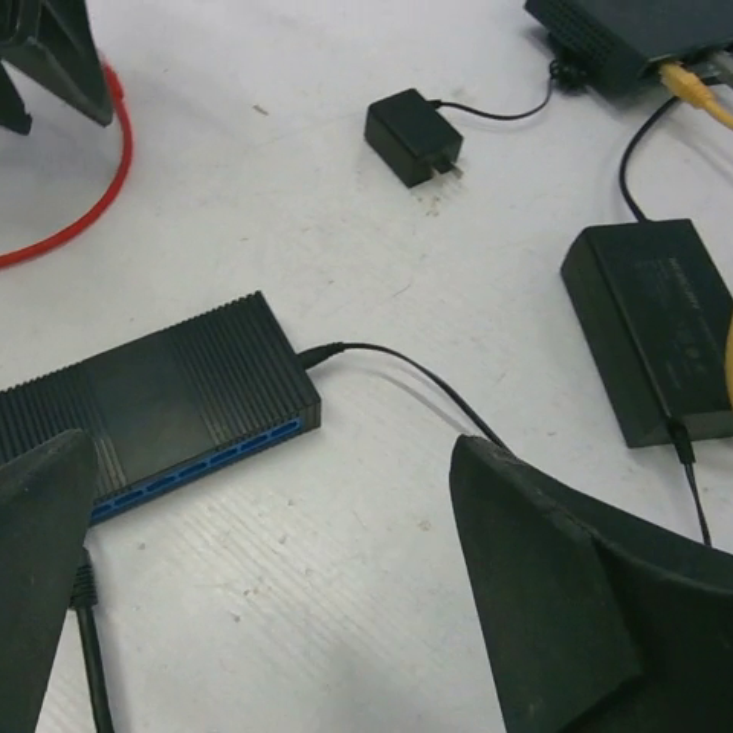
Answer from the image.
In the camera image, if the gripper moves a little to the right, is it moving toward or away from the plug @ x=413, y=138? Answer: toward
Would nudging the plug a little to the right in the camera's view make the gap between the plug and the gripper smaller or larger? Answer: larger
